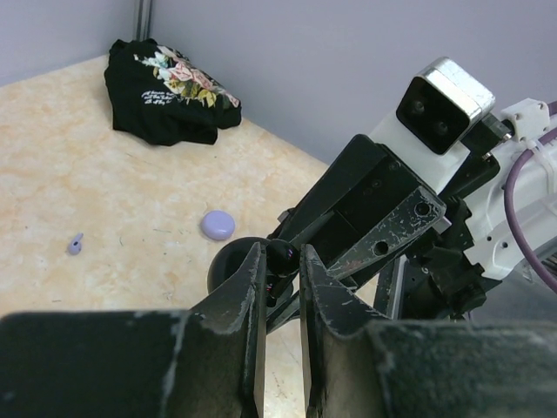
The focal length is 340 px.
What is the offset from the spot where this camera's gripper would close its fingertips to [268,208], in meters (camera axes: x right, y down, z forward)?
(-0.026, -0.021, 0.442)

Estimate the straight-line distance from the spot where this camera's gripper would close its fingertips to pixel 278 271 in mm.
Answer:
9

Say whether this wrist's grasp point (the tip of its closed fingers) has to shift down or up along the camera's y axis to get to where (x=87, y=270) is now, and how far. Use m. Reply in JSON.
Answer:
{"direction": "down", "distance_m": 0.054}

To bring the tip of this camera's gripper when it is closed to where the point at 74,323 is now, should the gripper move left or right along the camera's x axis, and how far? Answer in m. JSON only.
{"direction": "left", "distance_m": 0.022}

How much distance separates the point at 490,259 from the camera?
41.7 cm

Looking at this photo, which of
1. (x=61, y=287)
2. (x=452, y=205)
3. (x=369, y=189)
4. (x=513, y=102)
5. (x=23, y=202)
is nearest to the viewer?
(x=369, y=189)

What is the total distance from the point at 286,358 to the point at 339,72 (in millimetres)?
539

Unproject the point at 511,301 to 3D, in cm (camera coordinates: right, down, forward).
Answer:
(44.9, 18.1, 66.2)

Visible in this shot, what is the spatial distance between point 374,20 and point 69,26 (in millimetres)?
562

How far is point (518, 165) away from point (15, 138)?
637 millimetres

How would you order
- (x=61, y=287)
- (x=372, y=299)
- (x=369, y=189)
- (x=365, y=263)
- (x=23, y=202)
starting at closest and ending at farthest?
(x=365, y=263), (x=369, y=189), (x=61, y=287), (x=23, y=202), (x=372, y=299)

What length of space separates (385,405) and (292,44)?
29.26 inches

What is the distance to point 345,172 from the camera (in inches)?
8.12

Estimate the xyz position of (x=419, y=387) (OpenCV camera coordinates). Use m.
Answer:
(0.012, 0.016, 0.030)

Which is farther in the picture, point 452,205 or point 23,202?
point 23,202

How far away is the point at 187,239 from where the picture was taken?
48.8cm

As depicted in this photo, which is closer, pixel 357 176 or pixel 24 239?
pixel 357 176

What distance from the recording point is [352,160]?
20.6 centimetres

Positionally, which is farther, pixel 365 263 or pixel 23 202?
pixel 23 202

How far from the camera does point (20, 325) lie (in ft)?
0.111

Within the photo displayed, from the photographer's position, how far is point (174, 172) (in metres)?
0.566

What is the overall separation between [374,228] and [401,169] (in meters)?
0.041

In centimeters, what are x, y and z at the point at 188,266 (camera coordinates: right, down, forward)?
(-12.7, 7.7, 45.8)

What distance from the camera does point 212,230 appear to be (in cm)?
49.3

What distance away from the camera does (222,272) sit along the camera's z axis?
0.490 ft

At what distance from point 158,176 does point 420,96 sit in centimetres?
45.4

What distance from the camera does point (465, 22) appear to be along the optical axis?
22.04 inches
